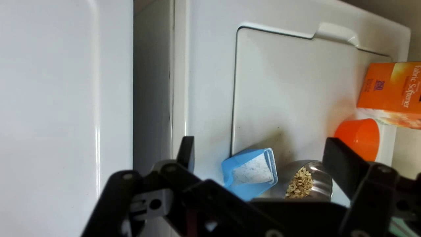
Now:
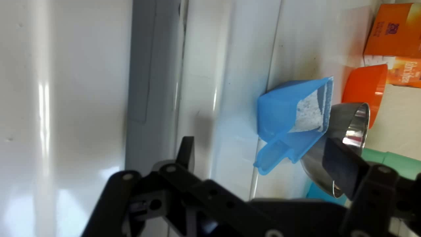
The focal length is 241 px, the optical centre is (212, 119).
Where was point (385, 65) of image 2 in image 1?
[368, 119]
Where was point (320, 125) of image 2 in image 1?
[271, 178]
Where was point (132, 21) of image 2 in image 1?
[133, 144]
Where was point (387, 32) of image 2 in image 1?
[375, 88]
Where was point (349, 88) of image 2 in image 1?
hidden
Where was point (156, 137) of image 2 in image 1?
hidden
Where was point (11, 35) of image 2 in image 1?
[89, 161]
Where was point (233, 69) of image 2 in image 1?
[197, 150]
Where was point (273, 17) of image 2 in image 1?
[227, 114]
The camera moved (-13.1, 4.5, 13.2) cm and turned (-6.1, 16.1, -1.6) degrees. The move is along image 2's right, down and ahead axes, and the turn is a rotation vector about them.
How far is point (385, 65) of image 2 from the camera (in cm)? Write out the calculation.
Match in image 1: (368, 119)
Lens distortion: small
With the camera's turn undone = (368, 119) rotated by (6.1, -16.1, 1.6) degrees = (286, 98)
Shift in x = 286 − 385 = -99 px
Pixels from centre = 286 − 212 = 74 px
Depth = (focal length × move right − pixels from centre × move ahead) / shift = (241 × (-13.1) − 74 × 13.2) / (-99) = (-3157.1 − 976.8) / (-99) = -4133.9 / (-99) = 41.8 cm
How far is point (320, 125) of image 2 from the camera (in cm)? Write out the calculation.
Match in image 1: (271, 178)
Lens distortion: small
With the camera's turn undone = (271, 178) rotated by (6.1, -16.1, 1.6) degrees = (200, 151)
Shift in x = 200 − 320 = -120 px
Pixels from centre = 200 − 212 = -12 px
Depth = (focal length × move right − pixels from centre × move ahead) / shift = (241 × (-13.1) − (-12) × 13.2) / (-120) = (-3157.1 − (-158.4)) / (-120) = -2998.7 / (-120) = 25.0 cm
